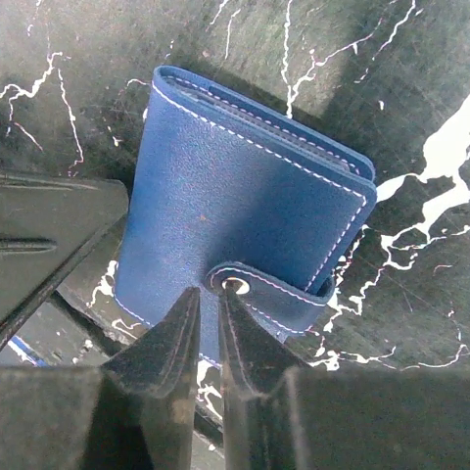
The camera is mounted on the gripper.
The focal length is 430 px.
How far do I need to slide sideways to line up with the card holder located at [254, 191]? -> It comes to 0.8 inches right.
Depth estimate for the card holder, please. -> It's 5.1 inches away.
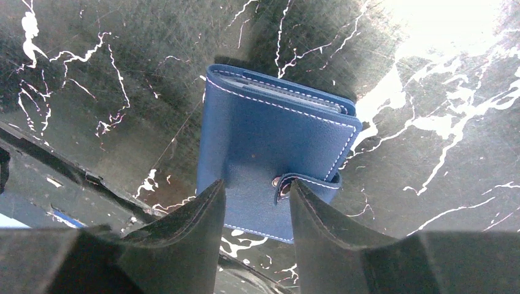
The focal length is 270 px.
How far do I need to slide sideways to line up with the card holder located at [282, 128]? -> It comes to 0.7 inches right.
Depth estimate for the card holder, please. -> It's 5.1 inches away.
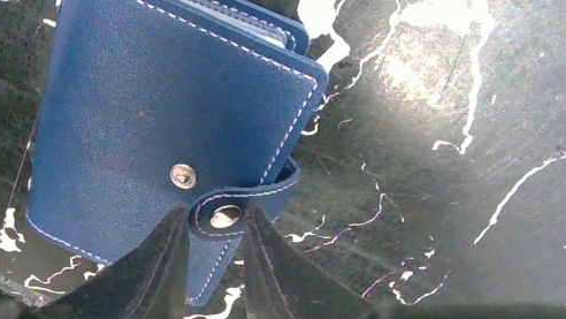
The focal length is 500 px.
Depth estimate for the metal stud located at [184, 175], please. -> It's 6.2 inches away.
